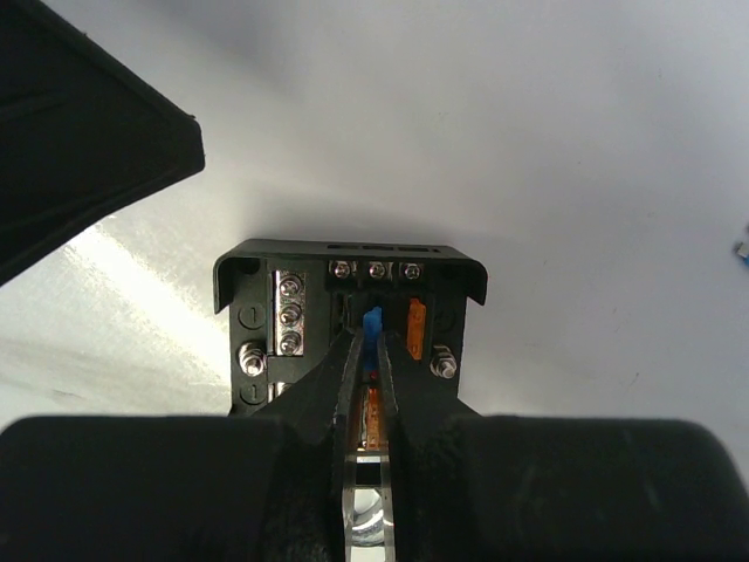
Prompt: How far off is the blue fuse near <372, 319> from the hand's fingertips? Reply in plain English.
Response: Straight-line range from the fingertips to the blue fuse near <372, 319>: 0.9 cm.

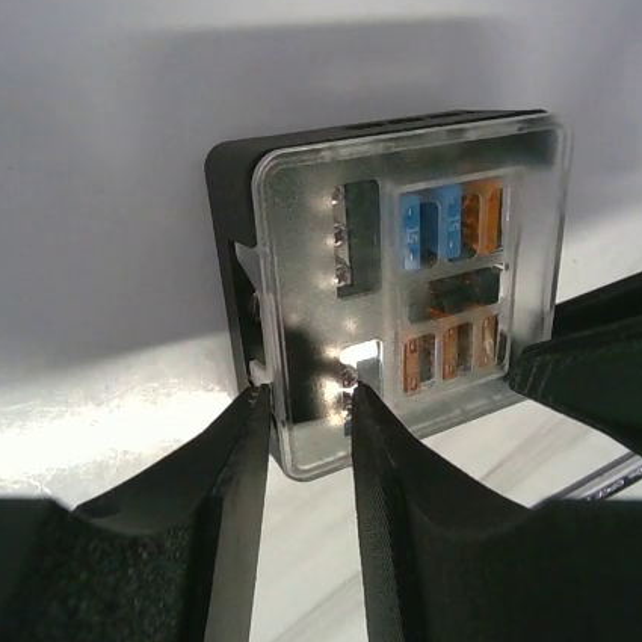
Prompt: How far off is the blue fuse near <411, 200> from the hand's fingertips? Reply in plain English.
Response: Straight-line range from the fingertips to the blue fuse near <411, 200>: 5.6 cm.

